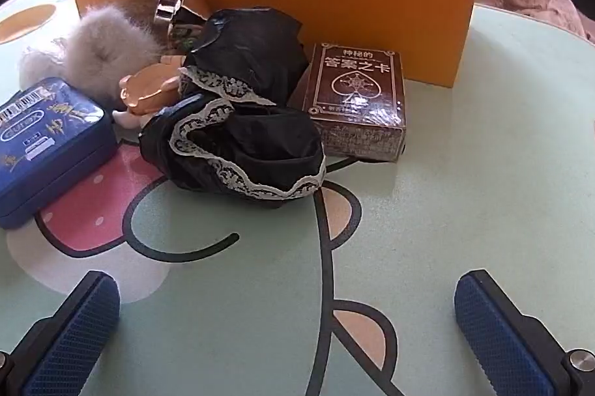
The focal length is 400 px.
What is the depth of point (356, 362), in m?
0.107
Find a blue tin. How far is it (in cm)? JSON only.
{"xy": [49, 136], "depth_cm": 14.7}
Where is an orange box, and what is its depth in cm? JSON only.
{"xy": [404, 4], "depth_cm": 18.1}
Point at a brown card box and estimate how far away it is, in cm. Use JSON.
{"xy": [353, 95], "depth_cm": 16.7}
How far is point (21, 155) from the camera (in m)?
0.140
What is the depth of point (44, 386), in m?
0.064
